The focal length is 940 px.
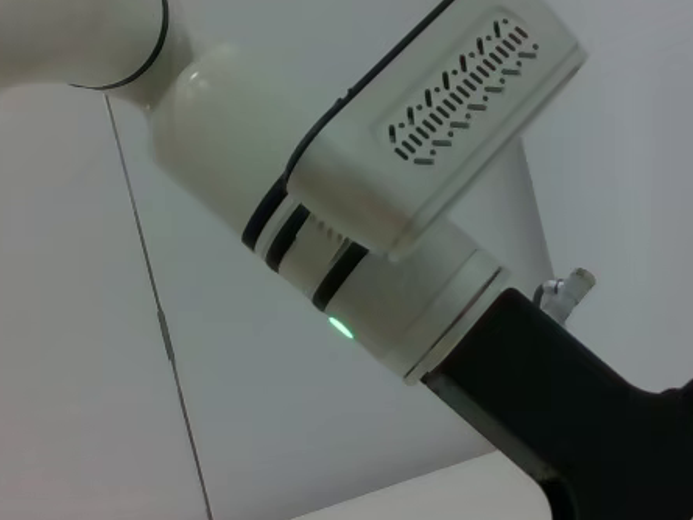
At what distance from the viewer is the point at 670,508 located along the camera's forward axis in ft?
1.109

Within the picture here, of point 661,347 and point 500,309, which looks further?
point 661,347

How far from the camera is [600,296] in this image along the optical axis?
844 millimetres

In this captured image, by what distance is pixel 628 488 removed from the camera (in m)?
0.337

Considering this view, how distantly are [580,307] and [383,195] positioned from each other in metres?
0.631

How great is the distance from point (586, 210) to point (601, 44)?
14.7 cm

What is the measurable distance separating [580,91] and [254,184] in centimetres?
52.4

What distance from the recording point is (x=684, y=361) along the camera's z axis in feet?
2.506

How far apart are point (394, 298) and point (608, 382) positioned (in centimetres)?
8.1

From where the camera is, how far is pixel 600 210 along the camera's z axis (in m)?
0.812

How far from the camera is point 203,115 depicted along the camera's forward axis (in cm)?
33.7

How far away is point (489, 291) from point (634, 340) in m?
0.515

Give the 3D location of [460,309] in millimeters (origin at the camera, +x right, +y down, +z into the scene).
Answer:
(41, 18, 338)

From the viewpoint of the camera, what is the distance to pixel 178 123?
340 millimetres

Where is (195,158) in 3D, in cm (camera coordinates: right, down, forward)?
(-5.5, -3.7, 34.0)

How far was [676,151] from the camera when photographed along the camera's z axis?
2.327ft

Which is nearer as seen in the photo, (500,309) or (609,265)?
(500,309)

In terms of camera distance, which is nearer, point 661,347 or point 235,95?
point 235,95

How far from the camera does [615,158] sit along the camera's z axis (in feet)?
2.546

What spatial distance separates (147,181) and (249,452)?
25.2 centimetres

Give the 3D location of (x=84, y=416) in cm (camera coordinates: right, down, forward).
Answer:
(-21.8, 13.1, 78.0)
